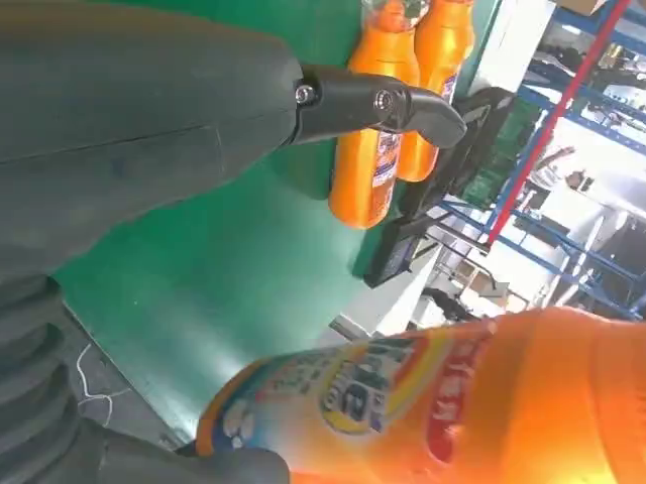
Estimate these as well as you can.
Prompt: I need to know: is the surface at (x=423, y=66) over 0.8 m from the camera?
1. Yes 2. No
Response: 2

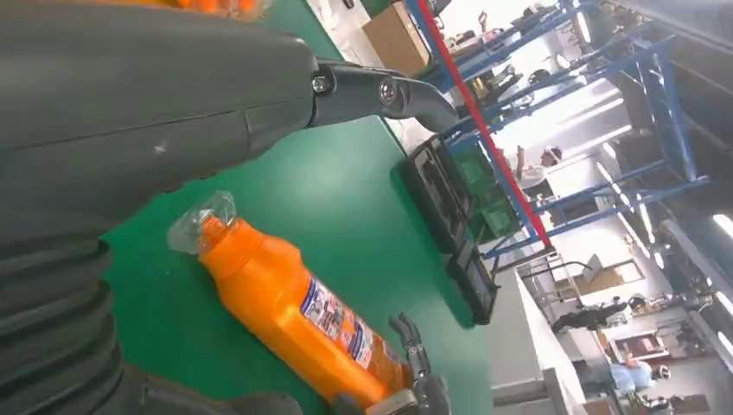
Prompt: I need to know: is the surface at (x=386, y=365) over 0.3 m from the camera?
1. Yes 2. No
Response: 1

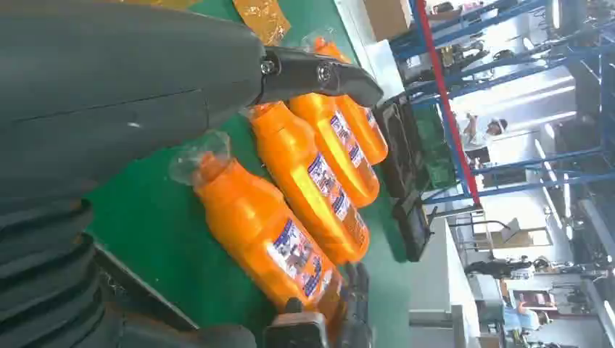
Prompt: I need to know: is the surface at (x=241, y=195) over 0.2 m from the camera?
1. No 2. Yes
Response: 2

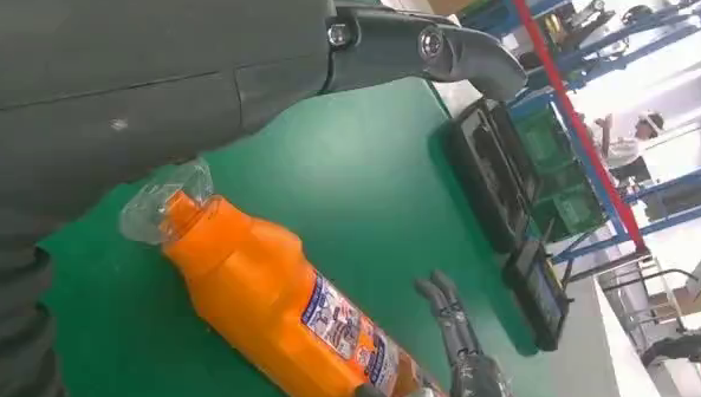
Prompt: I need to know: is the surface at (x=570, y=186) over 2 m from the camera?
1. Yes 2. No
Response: 1

